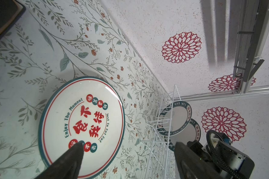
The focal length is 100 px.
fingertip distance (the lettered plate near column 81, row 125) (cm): 17
